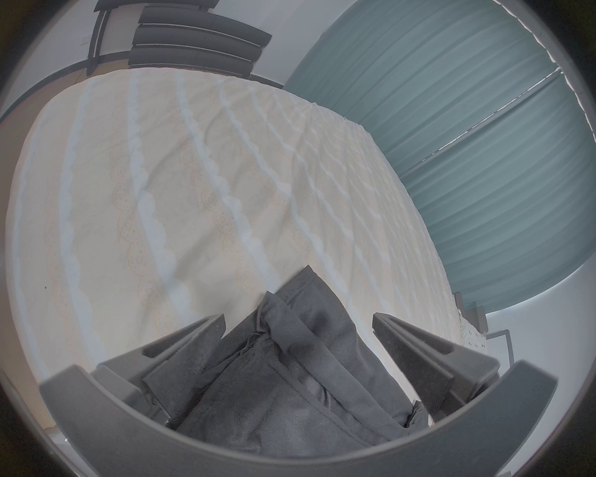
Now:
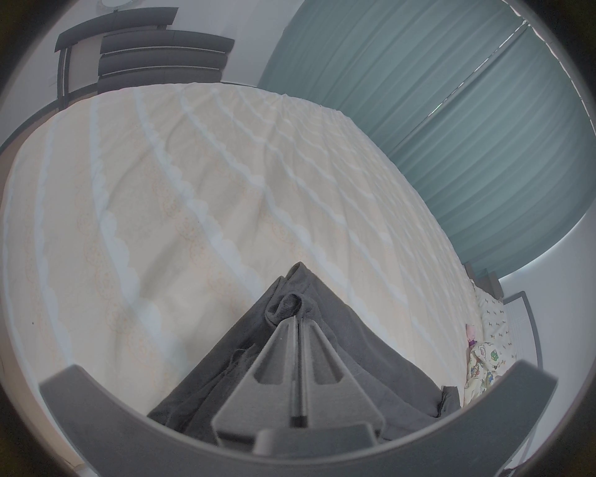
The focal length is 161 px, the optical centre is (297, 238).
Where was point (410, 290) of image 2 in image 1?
[399, 308]
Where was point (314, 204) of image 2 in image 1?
[329, 217]
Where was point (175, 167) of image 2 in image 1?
[213, 161]
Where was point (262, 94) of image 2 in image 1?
[293, 99]
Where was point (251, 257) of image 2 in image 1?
[273, 256]
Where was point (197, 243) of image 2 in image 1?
[229, 237]
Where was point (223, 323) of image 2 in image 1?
[244, 309]
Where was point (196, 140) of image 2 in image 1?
[232, 137]
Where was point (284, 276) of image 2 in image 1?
[296, 276]
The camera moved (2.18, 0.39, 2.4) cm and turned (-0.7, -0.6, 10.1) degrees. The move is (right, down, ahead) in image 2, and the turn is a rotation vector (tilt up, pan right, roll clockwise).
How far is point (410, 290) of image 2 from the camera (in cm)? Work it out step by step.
Same point in image 1: (399, 308)
Lens distortion: too large to triangulate
Depth: about 25.1 cm
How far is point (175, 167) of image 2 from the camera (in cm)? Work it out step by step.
Same point in image 1: (213, 161)
Lens distortion: too large to triangulate
Depth: about 14.2 cm
